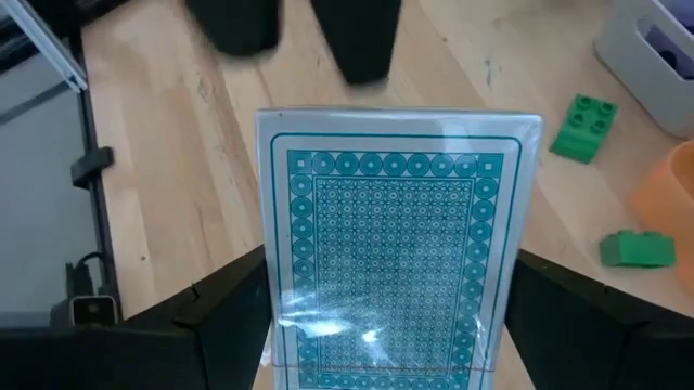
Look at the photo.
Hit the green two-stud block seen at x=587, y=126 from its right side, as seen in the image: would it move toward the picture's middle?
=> yes
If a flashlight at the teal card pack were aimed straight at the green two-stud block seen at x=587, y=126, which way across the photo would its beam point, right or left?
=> right
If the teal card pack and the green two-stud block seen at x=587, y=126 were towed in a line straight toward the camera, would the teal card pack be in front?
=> yes
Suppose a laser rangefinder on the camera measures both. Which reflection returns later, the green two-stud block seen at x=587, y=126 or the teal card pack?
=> the green two-stud block
